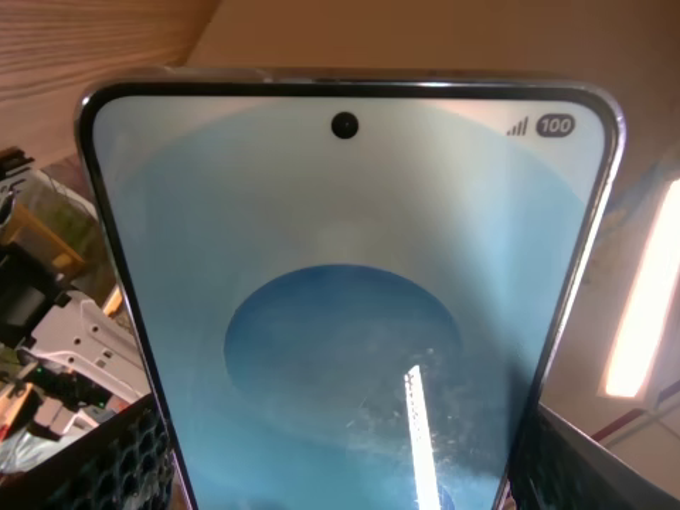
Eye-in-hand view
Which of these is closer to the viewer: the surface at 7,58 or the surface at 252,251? the surface at 252,251
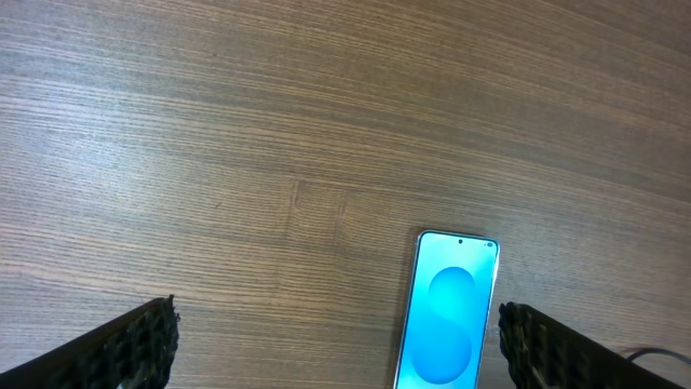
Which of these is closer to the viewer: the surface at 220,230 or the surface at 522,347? the surface at 522,347
